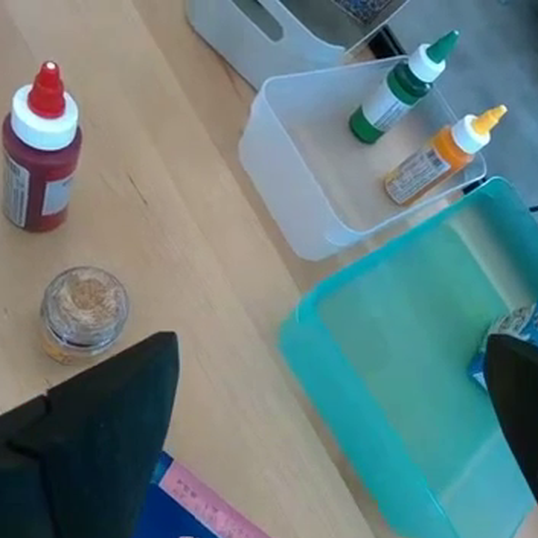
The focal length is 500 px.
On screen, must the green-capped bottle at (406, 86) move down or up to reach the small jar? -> down
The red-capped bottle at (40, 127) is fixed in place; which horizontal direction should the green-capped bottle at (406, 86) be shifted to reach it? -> left
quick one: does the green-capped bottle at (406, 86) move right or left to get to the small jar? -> left
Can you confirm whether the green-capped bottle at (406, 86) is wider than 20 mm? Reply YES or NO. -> YES
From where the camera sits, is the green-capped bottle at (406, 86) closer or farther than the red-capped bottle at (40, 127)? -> farther
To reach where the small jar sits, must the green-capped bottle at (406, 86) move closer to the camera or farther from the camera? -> closer
